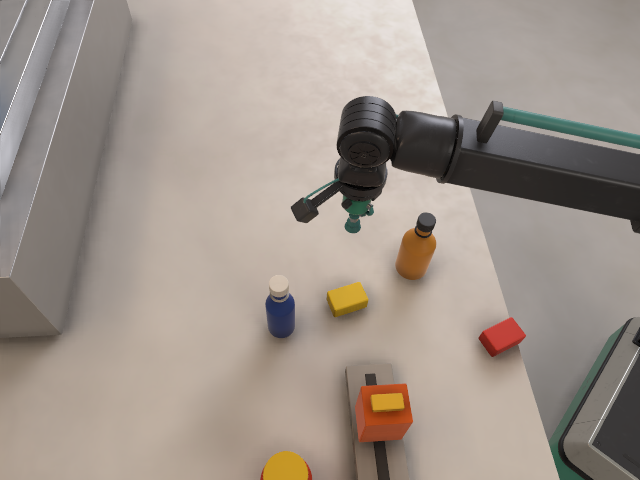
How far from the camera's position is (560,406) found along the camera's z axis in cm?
163.6

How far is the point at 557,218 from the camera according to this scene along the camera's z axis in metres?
2.063

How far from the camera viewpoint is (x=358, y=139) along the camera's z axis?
58.5cm

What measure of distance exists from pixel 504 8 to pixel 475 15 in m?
0.194

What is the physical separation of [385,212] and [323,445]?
43.7cm

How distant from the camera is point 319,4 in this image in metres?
1.358

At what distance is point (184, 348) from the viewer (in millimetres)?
809

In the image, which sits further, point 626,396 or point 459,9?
point 459,9

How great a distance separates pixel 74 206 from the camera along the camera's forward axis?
88.3cm

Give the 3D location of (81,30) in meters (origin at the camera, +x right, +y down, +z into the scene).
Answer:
(-0.446, -0.392, 0.966)

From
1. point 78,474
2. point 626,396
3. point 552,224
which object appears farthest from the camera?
point 552,224

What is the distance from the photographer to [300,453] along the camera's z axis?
0.728m

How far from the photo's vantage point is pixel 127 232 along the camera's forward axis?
92.9 cm

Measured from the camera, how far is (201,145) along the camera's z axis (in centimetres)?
105.7

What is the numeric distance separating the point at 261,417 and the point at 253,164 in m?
0.498

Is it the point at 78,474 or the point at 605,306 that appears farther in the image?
the point at 605,306

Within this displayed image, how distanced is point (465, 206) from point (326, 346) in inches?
15.54

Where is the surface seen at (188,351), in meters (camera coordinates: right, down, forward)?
(-0.206, 0.174, 0.807)

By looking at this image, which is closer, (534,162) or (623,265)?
(534,162)

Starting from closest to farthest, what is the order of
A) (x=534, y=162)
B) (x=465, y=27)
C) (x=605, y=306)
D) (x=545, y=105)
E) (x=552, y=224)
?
(x=534, y=162) → (x=605, y=306) → (x=552, y=224) → (x=545, y=105) → (x=465, y=27)

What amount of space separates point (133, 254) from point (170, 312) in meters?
0.138

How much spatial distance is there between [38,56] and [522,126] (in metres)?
2.053

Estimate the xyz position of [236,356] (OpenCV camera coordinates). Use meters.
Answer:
(-0.130, 0.182, 0.805)
